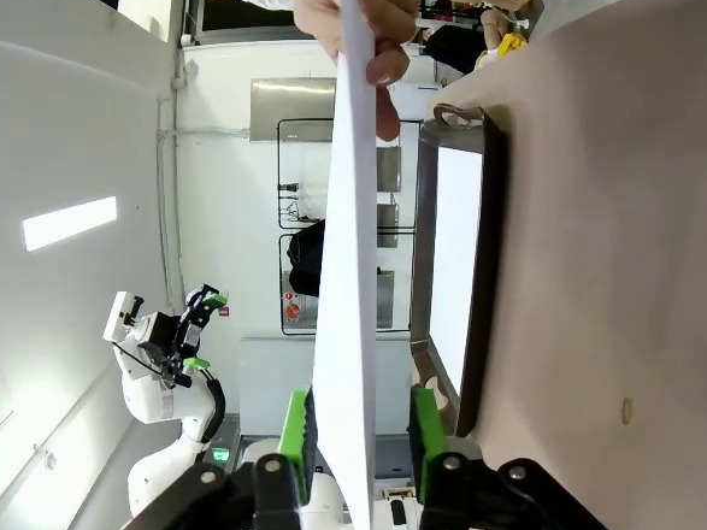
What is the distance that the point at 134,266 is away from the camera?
3383mm

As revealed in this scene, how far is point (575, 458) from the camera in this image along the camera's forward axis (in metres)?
0.26

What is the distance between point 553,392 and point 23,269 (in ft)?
8.34

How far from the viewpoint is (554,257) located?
11.99 inches

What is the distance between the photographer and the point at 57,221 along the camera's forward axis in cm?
224.5

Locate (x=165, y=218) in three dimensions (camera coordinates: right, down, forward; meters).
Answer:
(-1.838, -0.467, 3.972)

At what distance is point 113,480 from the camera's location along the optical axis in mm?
2650

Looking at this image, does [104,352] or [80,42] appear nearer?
[80,42]

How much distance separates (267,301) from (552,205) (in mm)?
4278

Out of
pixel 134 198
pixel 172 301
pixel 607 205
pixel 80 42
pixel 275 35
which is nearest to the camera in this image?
pixel 607 205

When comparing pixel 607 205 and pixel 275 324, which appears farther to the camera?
pixel 275 324

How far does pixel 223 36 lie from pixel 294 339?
126.99 inches

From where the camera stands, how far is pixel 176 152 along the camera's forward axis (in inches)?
158.87

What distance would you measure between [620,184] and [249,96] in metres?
4.17

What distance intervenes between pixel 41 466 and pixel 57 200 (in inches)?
62.85

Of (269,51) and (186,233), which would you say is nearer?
(269,51)

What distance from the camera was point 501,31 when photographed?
195.7 centimetres

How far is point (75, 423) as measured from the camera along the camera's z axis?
227.7cm

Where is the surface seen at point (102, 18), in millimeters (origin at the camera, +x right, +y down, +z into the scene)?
(-1763, -1759, 2347)

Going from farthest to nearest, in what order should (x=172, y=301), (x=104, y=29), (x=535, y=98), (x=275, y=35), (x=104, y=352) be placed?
(x=172, y=301), (x=275, y=35), (x=104, y=352), (x=104, y=29), (x=535, y=98)

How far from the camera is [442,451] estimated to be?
10.6 cm

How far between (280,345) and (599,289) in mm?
4521

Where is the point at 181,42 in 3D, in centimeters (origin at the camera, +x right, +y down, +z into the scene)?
(-173.4, -225.7, 375.1)
